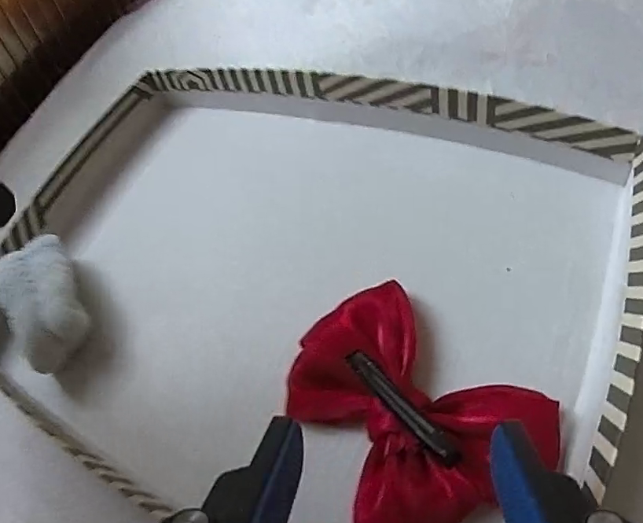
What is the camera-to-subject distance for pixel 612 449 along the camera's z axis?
11.7 cm

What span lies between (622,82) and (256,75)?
0.22 m

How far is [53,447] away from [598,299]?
0.891 feet

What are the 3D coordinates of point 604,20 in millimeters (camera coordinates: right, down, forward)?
(172, -161, 241)

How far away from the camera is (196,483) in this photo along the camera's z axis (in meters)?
0.18

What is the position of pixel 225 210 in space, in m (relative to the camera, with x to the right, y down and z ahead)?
(-0.053, -0.028, 0.262)

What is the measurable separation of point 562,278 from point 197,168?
8.54 inches

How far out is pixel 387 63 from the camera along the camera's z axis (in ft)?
0.94

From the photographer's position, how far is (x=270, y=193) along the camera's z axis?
0.26 meters

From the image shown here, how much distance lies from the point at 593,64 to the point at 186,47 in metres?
0.31

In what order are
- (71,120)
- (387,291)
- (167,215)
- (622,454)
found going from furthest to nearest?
(71,120)
(167,215)
(387,291)
(622,454)

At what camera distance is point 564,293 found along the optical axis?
0.616ft

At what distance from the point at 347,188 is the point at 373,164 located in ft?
0.07

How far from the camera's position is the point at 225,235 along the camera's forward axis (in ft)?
0.83

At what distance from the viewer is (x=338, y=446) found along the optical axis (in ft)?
0.58

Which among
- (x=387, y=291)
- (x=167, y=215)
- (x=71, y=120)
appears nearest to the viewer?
(x=387, y=291)

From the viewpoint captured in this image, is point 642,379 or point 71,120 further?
point 71,120

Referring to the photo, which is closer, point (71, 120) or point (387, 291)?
point (387, 291)

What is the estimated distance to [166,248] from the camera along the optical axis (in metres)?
0.26

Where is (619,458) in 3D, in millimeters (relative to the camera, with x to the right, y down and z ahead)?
(110, 73, 144)

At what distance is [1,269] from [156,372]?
116mm

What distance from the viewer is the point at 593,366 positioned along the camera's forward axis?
0.537ft

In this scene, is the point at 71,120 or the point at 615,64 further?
the point at 71,120
